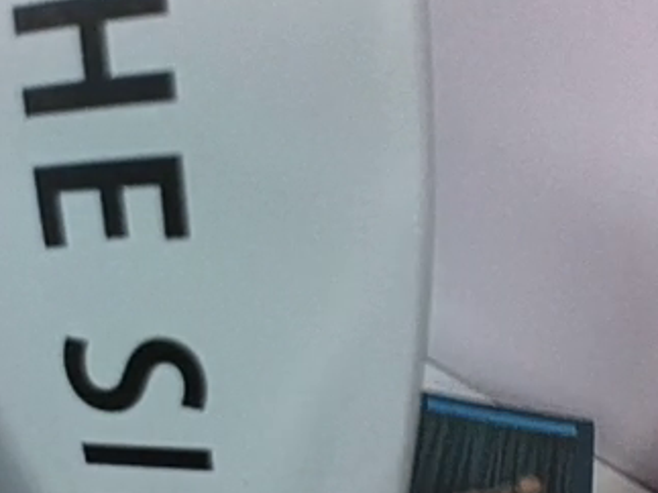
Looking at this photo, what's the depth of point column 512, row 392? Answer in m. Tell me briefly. Measured from the camera, point column 512, row 392 is 0.69m away.
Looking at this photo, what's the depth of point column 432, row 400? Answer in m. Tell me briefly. Measured from the camera, point column 432, row 400 is 0.63m away.
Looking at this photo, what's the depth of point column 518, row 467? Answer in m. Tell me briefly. Measured from the camera, point column 518, row 467 is 0.56m away.
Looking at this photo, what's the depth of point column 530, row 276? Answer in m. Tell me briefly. Measured from the camera, point column 530, row 276 is 0.64m away.
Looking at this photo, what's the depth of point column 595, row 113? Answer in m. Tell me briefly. Measured from the camera, point column 595, row 113 is 0.54m away.
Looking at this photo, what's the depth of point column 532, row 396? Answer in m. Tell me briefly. Measured from the camera, point column 532, row 396 is 0.68m away.
